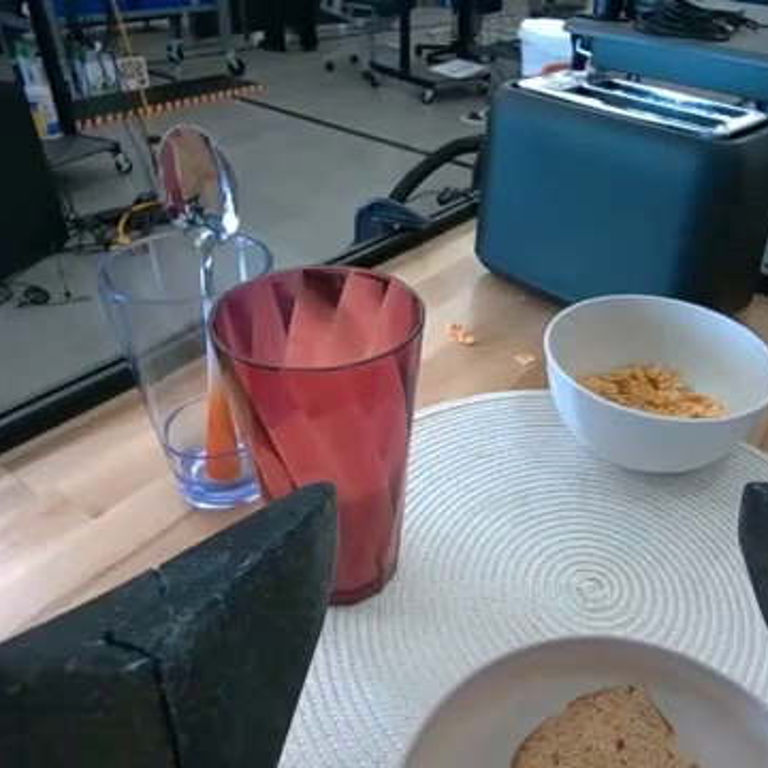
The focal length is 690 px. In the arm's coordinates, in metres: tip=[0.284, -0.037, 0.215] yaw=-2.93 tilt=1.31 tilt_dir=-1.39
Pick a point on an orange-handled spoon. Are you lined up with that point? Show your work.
Orange-handled spoon: pixel (212, 269)
Where the gripper would land if lowered straight down: below the picture
Error right in the picture ≈ -0.142 m
Error up in the picture ≈ 0.257 m
Picture right, in the arm's axes = (cos(yaw), sin(yaw)) = (cos(-2.93), sin(-2.93)) = (-0.978, -0.210)
Picture up, in the arm's axes = (-sin(yaw), cos(yaw)) = (0.210, -0.978)
Move = error right × picture right + error up × picture up = -0.142 × (-0.978, -0.210) + 0.257 × (0.210, -0.978) = (0.193, -0.222) m
Target = tip + move = (0.284, -0.037) + (0.193, -0.222) = (0.477, -0.259) m
Length of the move = √(0.193² + (-0.222)²) = 0.294 m
Lined up (within 0.02 m)? 0.294 ≥ 0.02, so no
